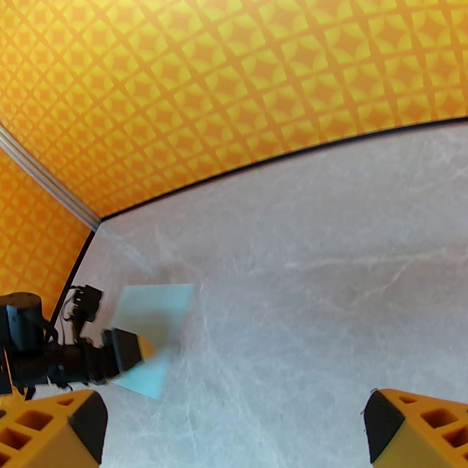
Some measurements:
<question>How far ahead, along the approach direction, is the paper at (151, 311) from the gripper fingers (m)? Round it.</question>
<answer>about 0.35 m</answer>
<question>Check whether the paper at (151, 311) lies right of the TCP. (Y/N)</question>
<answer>N</answer>
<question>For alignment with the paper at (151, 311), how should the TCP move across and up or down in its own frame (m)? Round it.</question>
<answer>left by 0.13 m / down by 0.24 m</answer>
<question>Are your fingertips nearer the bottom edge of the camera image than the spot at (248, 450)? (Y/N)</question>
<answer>N</answer>
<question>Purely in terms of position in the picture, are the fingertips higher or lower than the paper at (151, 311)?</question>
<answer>lower</answer>
